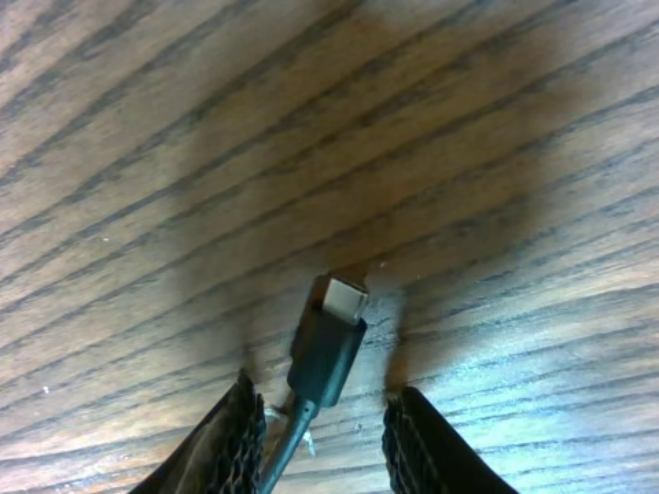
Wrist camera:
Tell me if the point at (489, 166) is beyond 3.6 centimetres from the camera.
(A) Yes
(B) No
(A)
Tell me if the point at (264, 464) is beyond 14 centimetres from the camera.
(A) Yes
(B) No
(B)
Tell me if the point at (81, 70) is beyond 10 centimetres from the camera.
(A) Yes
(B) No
(B)
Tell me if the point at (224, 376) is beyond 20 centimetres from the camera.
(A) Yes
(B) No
(B)
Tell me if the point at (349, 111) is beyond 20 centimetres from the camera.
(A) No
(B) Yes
(A)
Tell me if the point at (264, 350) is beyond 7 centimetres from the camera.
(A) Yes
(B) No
(A)
